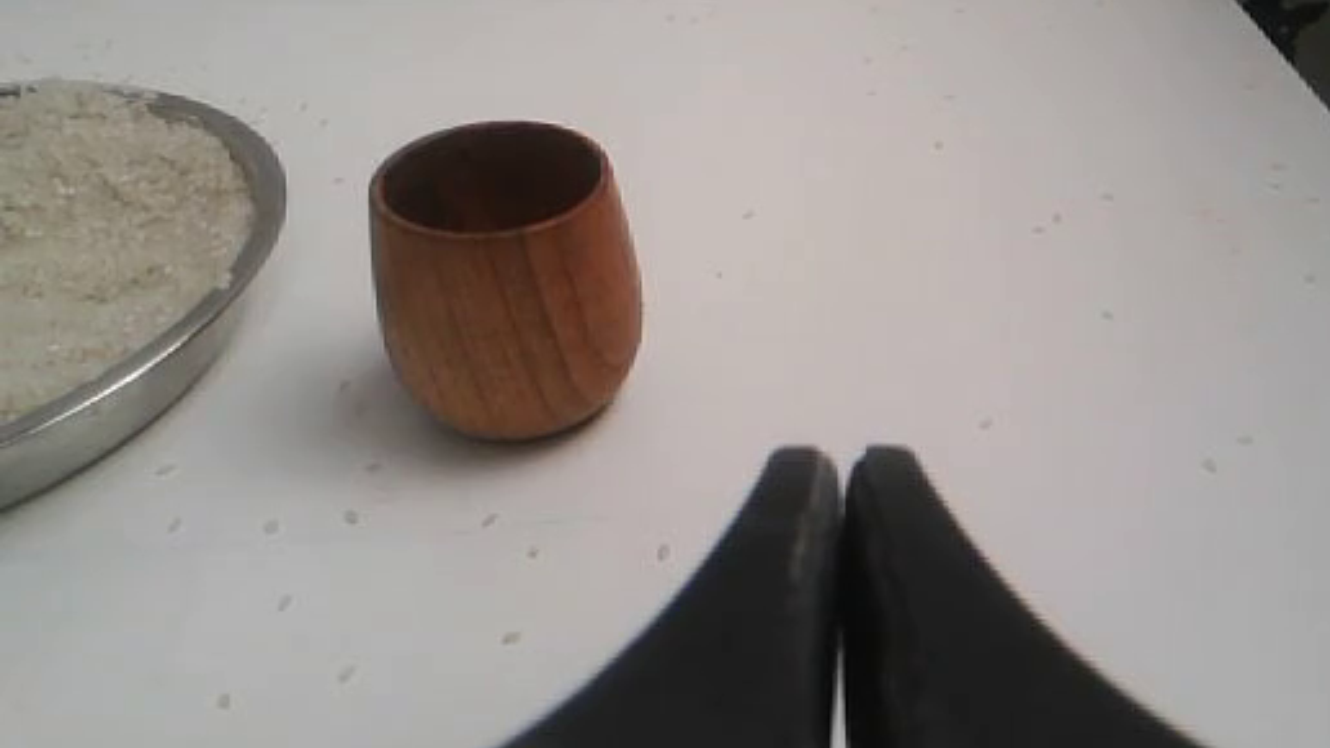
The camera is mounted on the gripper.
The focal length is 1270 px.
The wooden cup at [506, 282] — how wide is it in reality?
=> About 7.3cm
What depth would a depth sensor at the camera report for the wooden cup at [506, 282]?
=> About 33.9cm
